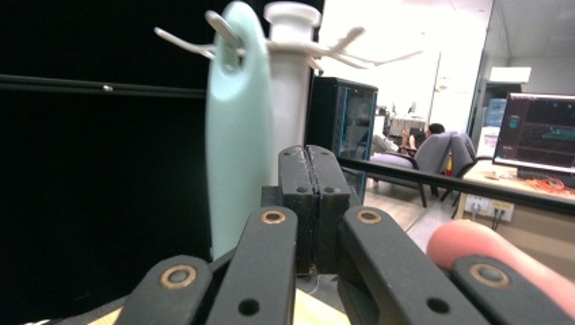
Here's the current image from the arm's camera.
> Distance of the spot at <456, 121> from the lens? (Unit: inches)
169.9 inches.
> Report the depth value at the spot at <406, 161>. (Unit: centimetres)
304.0 centimetres.
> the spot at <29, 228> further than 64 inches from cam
Nope.
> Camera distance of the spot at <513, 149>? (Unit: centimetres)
143.4 centimetres.
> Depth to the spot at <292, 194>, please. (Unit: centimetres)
8.1 centimetres.
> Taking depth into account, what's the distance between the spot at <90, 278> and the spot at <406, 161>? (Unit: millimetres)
2804 millimetres.
